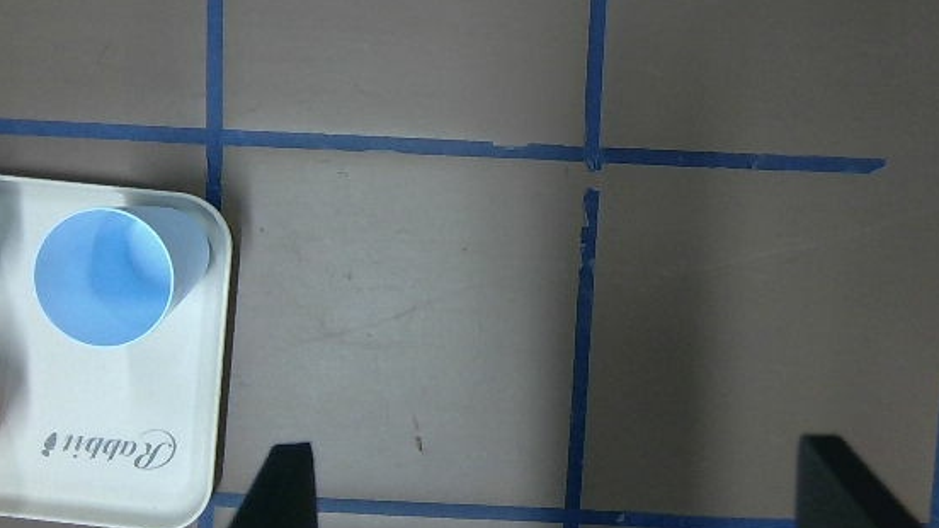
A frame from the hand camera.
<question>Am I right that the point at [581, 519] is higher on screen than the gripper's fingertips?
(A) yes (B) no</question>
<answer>B</answer>
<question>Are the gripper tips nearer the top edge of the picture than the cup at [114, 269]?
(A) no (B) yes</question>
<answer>A</answer>
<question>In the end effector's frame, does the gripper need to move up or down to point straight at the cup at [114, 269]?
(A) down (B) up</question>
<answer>A</answer>
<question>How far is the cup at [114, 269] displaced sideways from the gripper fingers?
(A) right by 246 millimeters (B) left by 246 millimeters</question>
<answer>B</answer>
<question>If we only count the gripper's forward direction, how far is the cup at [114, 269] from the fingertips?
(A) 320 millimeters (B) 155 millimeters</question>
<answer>A</answer>
